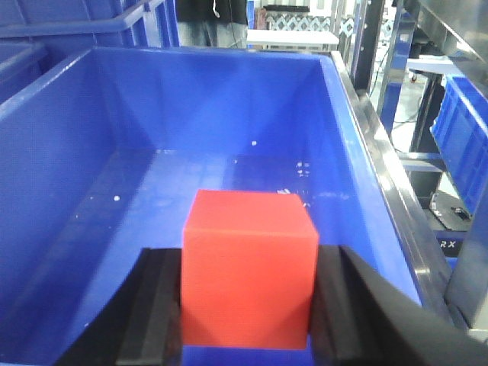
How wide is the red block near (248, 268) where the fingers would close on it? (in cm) Approx. 3.6 centimetres.
